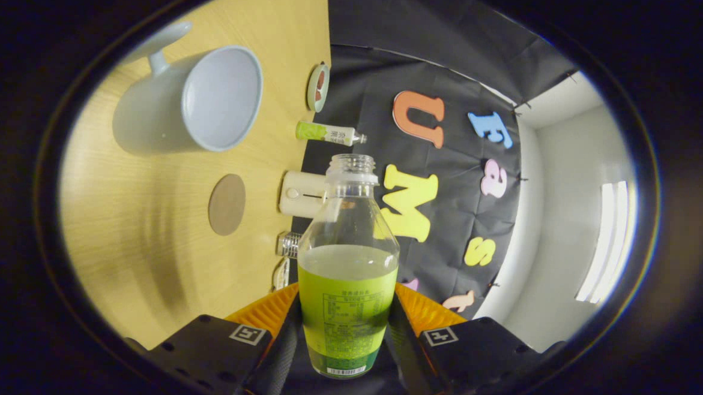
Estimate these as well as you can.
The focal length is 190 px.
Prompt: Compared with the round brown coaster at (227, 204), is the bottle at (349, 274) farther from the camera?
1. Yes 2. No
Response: 2

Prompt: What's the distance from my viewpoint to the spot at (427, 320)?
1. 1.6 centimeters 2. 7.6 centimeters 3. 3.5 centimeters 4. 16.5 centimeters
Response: 2

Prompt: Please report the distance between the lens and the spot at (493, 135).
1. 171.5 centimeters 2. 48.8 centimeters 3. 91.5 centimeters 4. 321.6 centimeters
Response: 3

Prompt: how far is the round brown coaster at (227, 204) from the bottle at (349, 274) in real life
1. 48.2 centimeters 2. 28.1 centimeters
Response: 2

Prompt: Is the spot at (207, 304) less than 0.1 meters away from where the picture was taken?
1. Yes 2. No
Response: 2

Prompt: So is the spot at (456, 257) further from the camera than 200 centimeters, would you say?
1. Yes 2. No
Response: 2

